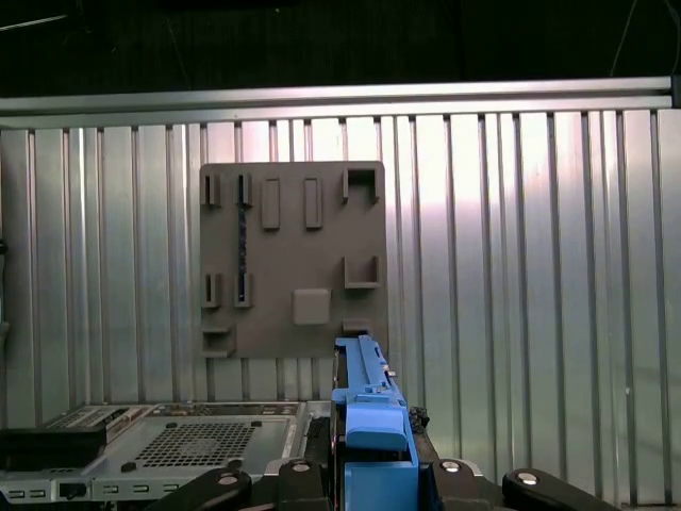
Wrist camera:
The camera is separated from point (218, 158) by 47.4 cm.
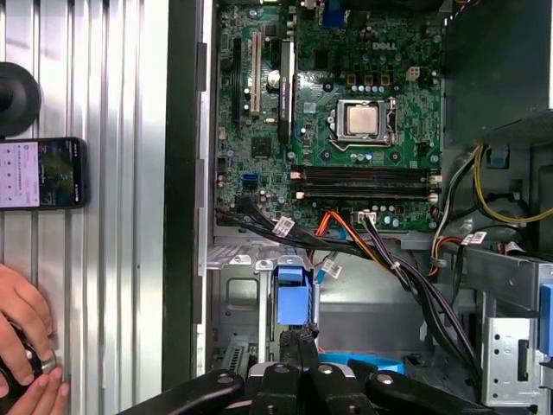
The camera is separated from point (286, 62) by 30.7 cm.
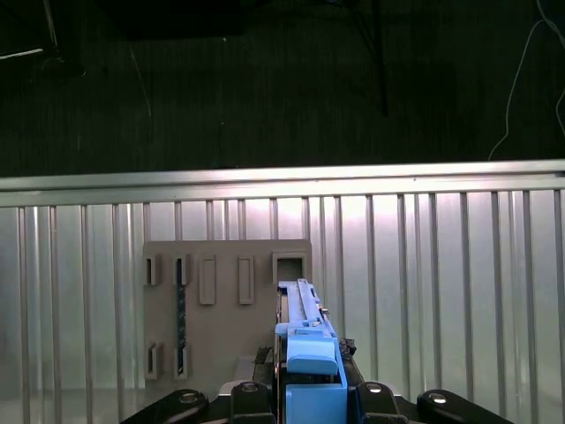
The camera is separated from point (125, 254) by 43.2 cm.
